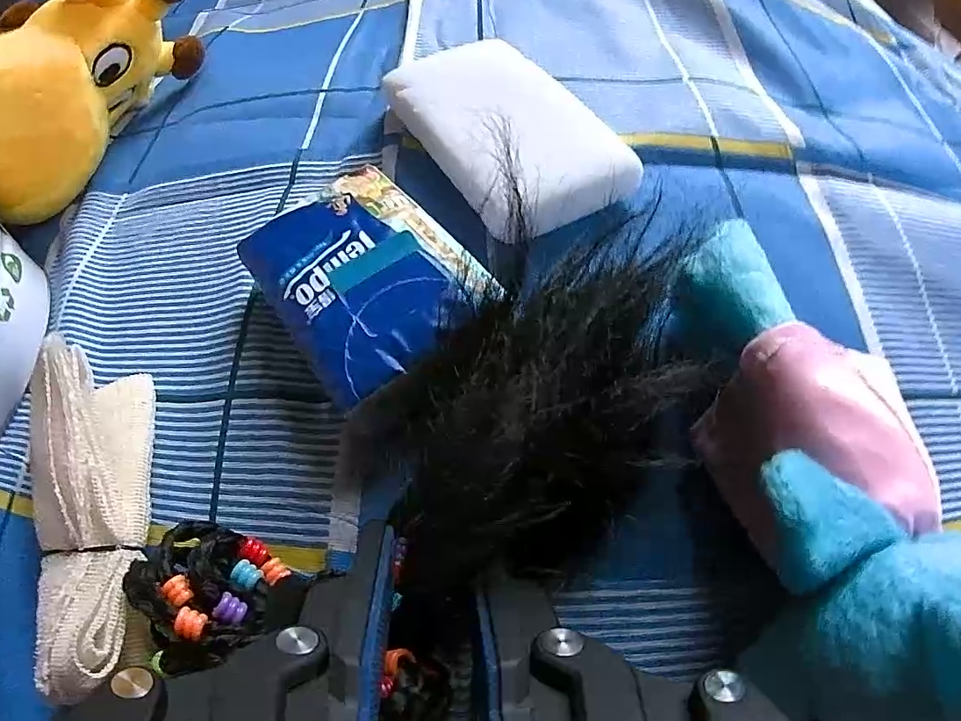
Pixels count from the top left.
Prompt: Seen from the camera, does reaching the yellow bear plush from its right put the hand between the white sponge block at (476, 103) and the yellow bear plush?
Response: Yes

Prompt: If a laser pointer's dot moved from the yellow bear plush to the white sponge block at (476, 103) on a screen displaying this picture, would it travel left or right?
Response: Right

